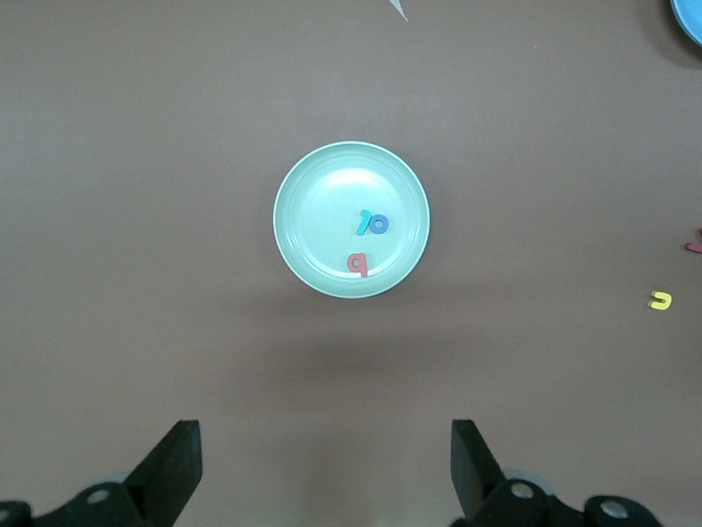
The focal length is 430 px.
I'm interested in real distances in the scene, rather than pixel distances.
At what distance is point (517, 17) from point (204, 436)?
2.307 ft

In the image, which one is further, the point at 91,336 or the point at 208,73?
the point at 91,336

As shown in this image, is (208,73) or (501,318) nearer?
(208,73)

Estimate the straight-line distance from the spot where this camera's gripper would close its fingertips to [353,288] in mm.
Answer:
396

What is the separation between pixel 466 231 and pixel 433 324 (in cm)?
13.4

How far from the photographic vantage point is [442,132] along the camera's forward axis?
0.539m

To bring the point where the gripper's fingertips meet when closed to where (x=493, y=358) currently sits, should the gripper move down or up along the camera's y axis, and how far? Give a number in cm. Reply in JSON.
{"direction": "down", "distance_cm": 6.3}

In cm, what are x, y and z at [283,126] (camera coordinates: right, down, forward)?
(-9.1, -18.1, 54.3)

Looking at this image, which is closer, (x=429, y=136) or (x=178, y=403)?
(x=429, y=136)

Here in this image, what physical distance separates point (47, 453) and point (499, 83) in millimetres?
828

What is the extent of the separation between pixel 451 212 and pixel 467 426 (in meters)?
0.444

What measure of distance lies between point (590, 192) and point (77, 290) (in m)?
0.707

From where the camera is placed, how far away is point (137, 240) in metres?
0.574

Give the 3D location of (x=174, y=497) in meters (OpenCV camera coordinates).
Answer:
(-0.055, 0.070, 0.128)

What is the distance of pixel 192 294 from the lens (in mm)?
586

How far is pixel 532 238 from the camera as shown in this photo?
0.560 m

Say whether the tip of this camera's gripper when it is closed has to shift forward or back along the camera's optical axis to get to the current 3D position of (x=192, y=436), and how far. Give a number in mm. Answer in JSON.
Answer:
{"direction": "back", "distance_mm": 21}

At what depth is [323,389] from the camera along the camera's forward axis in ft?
1.984

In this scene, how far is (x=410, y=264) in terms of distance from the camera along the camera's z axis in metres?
0.547

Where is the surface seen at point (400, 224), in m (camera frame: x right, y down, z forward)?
(0.060, -0.057, 0.553)

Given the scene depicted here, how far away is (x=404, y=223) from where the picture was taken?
55.2cm

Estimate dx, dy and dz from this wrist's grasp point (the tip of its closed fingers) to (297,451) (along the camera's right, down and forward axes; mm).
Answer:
(-73, 208, 459)

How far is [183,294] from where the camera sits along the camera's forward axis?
586mm

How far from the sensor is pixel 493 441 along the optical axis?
0.612 metres

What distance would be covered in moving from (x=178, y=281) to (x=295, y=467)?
320 mm
